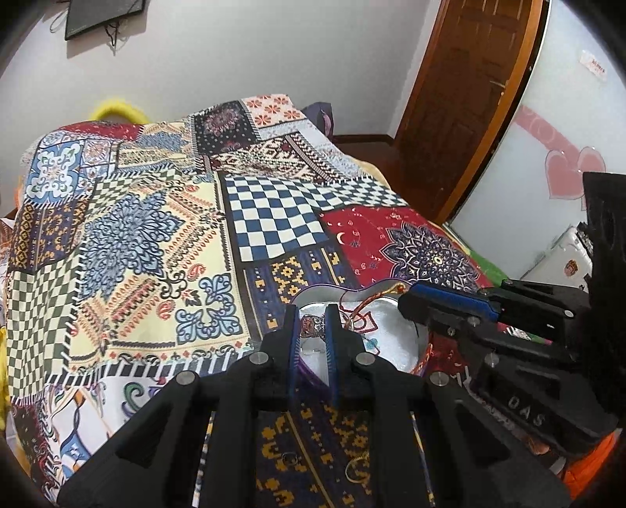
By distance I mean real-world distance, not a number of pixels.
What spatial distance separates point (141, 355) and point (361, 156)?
1830mm

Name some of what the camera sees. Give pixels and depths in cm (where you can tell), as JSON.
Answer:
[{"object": "mirrored panel", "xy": [548, 156]}, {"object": "heart-shaped tin", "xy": [399, 344], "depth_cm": 14.8}, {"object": "wooden door", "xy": [462, 98], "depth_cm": 113.1}, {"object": "bedspread", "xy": [164, 235], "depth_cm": 18.9}, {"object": "silver ring", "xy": [312, 325]}, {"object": "gold ring", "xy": [358, 469]}]

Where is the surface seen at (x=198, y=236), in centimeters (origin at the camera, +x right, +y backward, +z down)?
(-10.3, -19.6, -1.4)

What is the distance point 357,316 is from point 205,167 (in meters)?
0.38

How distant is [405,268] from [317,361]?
0.407 feet

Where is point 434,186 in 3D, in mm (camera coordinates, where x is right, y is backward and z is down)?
(903, -1607, -490)

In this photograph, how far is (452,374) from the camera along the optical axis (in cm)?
14.6

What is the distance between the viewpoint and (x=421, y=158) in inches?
65.12

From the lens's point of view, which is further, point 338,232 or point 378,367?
point 338,232

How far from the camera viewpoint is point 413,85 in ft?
4.80

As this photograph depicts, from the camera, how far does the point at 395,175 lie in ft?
5.33

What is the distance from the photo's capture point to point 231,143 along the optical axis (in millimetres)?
466

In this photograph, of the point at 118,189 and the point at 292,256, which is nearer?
the point at 292,256

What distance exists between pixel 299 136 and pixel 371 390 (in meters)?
0.51

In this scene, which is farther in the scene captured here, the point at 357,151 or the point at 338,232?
the point at 357,151

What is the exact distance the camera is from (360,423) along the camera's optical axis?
0.13m

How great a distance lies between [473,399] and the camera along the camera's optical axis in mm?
51

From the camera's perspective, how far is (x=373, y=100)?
5.078 feet
